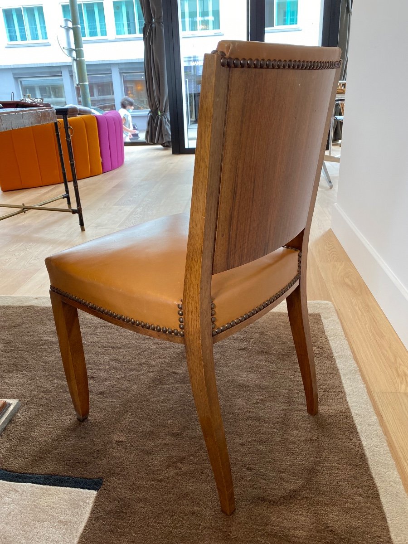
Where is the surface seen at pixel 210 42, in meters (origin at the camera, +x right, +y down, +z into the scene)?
(0.08, -2.85, 5.07)

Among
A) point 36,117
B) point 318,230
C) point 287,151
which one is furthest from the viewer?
point 318,230

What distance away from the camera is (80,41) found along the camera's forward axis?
6.31m

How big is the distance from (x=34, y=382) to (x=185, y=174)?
3364 mm

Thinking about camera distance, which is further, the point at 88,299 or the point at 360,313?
the point at 360,313

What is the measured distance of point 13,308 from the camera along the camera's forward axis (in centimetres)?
169

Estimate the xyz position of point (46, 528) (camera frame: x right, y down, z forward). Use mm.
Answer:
(-315, 512, 814)

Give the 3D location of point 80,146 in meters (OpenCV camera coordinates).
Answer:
(-1.19, -1.21, 3.95)

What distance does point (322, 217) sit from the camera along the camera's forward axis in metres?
2.75

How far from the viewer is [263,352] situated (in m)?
1.36

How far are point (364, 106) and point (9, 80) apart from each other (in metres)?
7.03

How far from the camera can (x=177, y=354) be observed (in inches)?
53.8

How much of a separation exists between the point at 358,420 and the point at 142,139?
20.3ft

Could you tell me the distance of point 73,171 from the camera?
2.54 m

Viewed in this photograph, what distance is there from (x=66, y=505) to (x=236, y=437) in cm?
41

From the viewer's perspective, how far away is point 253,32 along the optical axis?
4.93 m

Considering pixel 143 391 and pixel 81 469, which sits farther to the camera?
pixel 143 391

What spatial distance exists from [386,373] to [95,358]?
0.92m

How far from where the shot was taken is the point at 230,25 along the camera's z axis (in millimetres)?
5016

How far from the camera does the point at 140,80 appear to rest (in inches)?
261

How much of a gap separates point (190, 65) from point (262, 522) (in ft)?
17.5

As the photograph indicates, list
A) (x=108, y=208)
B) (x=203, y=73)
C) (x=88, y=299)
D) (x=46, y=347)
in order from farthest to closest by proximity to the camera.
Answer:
(x=108, y=208), (x=46, y=347), (x=88, y=299), (x=203, y=73)

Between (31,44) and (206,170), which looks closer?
(206,170)
